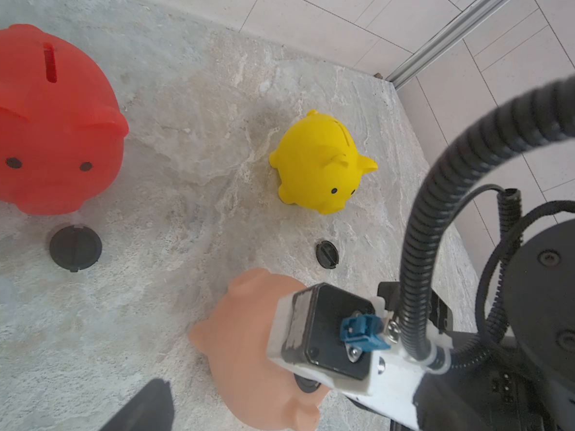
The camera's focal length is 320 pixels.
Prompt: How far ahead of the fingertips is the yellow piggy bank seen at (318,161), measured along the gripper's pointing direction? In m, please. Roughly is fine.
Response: about 0.29m

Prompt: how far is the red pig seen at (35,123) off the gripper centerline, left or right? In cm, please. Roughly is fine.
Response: left 15cm

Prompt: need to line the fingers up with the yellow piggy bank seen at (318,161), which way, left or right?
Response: right

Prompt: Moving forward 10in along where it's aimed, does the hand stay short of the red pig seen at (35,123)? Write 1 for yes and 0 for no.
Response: 0

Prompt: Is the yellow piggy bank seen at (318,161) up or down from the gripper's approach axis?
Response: down

